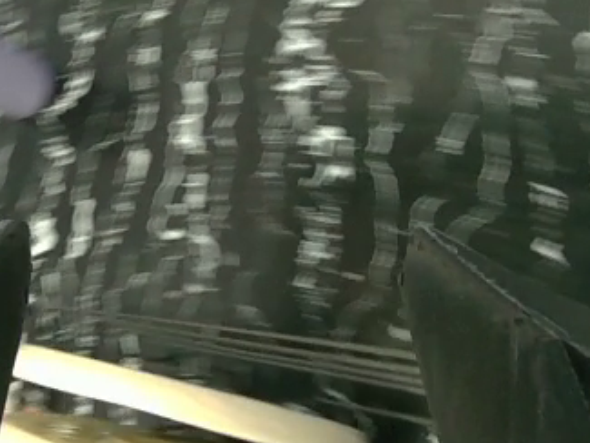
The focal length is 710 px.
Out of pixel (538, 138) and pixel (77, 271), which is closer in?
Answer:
Pretty sure it's pixel (538, 138).
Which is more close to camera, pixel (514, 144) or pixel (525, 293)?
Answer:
Pixel (525, 293), by the look of it.
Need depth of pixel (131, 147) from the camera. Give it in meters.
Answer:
Estimated at 0.613 m.
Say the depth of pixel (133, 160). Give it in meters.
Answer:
I'd say 0.609 m.
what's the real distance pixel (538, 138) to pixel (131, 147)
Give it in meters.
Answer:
Approximately 0.337 m.
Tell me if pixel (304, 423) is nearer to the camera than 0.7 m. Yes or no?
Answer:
yes
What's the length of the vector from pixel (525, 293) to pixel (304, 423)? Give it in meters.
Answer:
It's about 0.243 m.
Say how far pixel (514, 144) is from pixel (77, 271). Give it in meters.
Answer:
Around 0.381 m, point to point.
